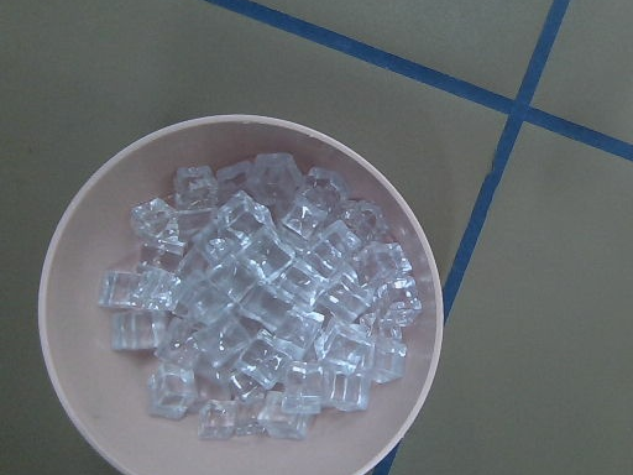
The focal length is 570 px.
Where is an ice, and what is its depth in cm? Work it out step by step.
Pixel: (139, 330)
Edge pixels: (113, 330), (165, 330)
Size in pixels = 165 − 113 = 52 px
Physical size ≈ 2.8 cm
Distance from the camera = focal length × physical size / size in pixels = 570 × 2.8 / 52 = 30.7 cm
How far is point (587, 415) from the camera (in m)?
0.392
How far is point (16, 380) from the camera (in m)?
0.385
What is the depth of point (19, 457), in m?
0.390
